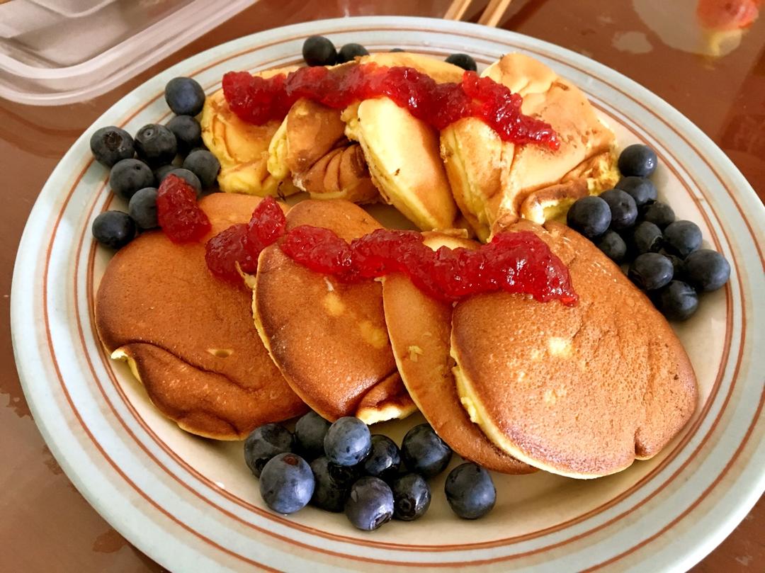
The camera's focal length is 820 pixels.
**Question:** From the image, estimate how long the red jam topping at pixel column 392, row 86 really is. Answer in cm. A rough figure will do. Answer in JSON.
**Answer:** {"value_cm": 11}

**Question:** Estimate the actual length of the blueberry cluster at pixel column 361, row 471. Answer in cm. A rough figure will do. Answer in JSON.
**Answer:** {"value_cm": 7}

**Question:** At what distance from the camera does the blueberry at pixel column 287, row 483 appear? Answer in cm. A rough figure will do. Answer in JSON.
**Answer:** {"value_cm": 21}

